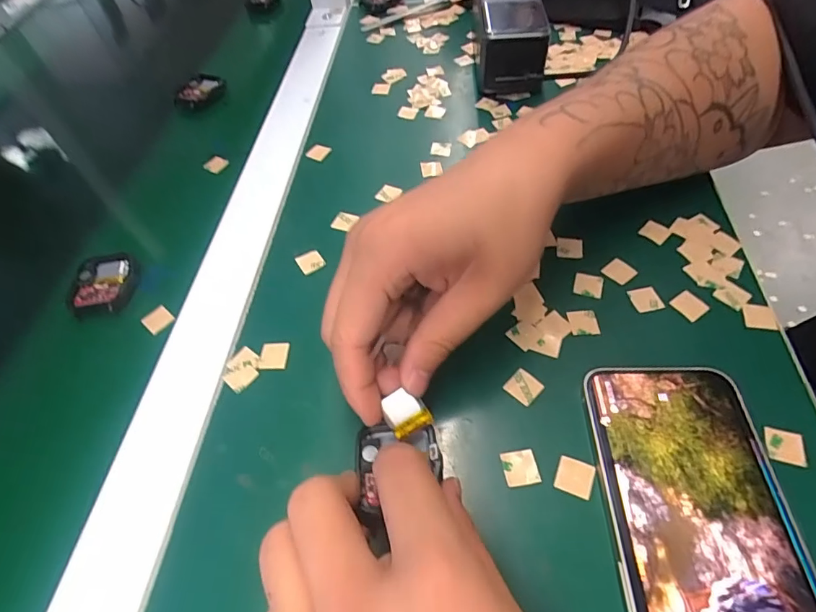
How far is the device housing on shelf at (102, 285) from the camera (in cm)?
29.6
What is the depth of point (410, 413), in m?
0.207
